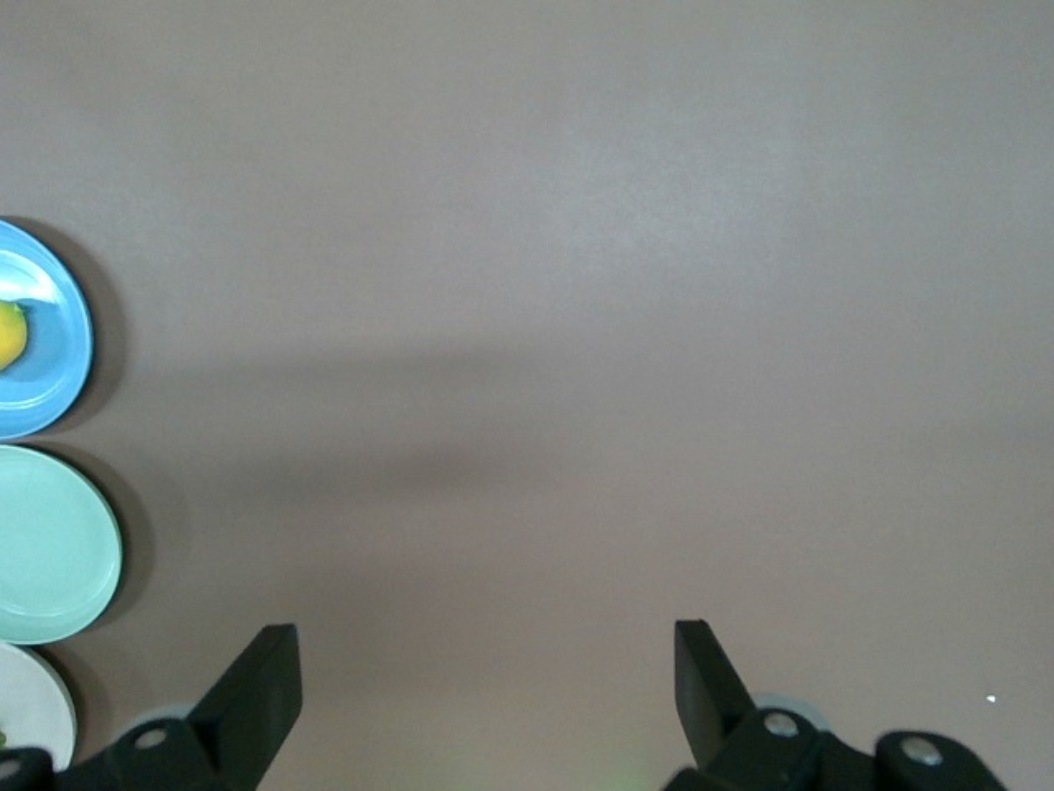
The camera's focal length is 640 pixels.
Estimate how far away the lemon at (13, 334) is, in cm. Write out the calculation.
True size ≈ 4.9 cm
Edges: (13, 304), (13, 360)
Size in pixels = 360 - 304 = 56 px
Distance from the camera = focal length * true size / size in pixels = 640 * 4.9 / 56 = 56.0 cm
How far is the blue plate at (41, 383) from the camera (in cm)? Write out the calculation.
True size ≈ 15.7 cm
Edges: (46, 249), (46, 425)
Size in pixels = 425 - 249 = 176 px
Distance from the camera = focal length * true size / size in pixels = 640 * 15.7 / 176 = 57.1 cm
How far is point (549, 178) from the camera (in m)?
0.54
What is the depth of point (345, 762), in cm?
66.0
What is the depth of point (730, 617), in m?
0.62
